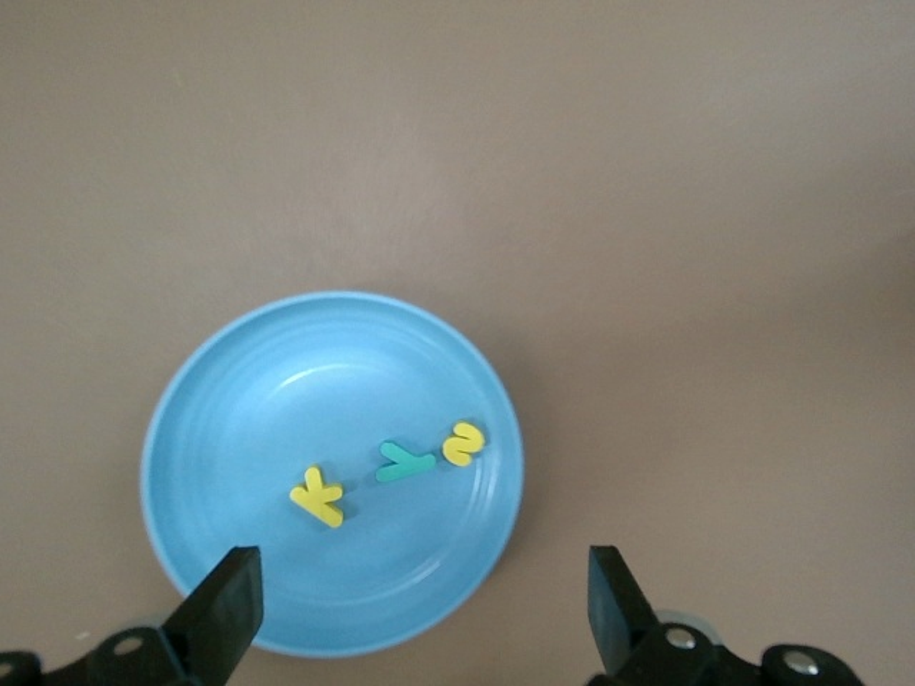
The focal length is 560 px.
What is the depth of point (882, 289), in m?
0.384
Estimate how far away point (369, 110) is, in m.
0.311
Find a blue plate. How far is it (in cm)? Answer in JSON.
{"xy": [319, 378], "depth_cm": 30.6}
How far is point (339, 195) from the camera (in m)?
0.310
